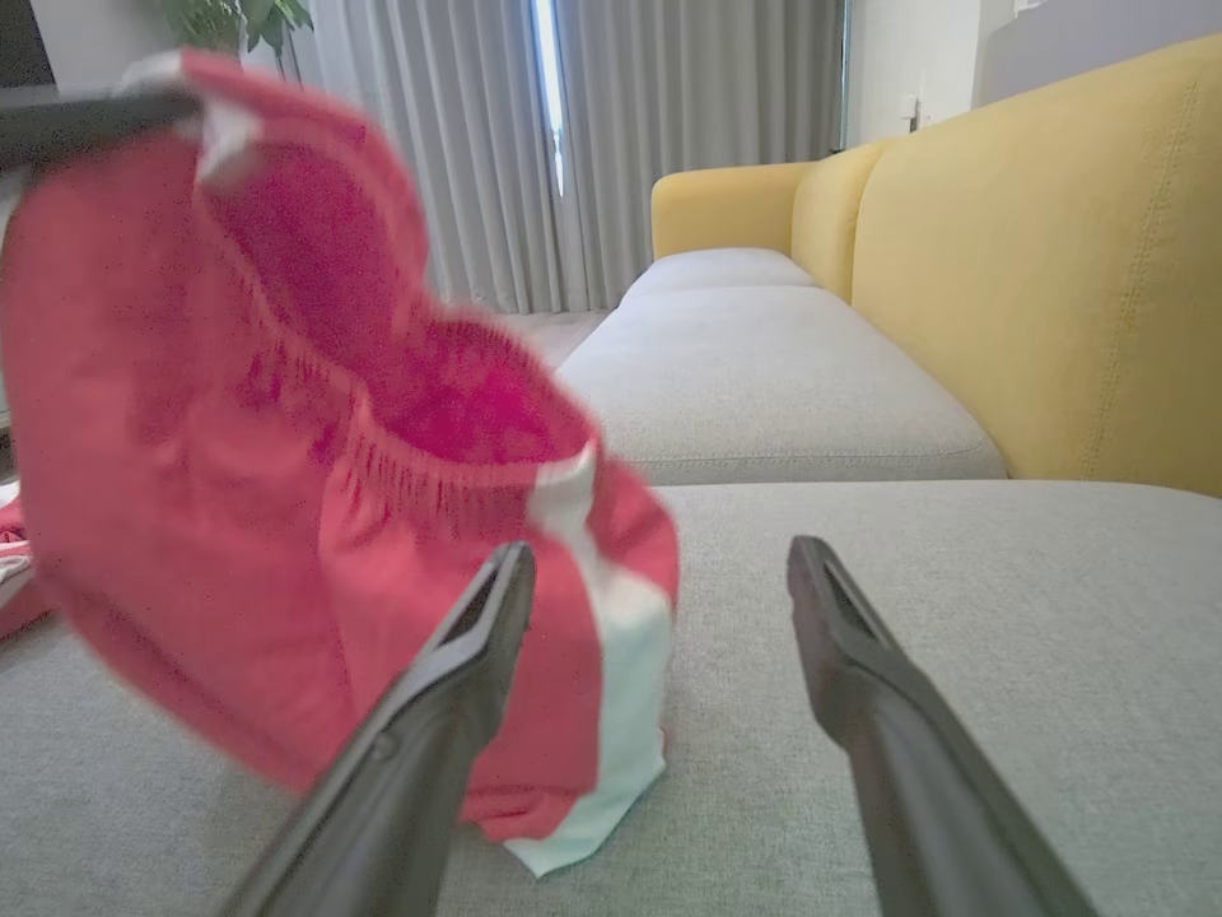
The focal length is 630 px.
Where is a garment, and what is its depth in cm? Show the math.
Pixel: (298, 431)
Edges: (66, 168), (585, 856)
Span in pixels = sqrt((585 - 66)**2 + (856 - 168)**2) = 862 px
True span ~ 28.5 cm
Depth = focal length * true span / span in pixels = 630 * 28.5 / 862 = 20.8 cm
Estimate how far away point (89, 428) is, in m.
0.183
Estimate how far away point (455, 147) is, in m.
3.394
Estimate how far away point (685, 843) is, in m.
0.203
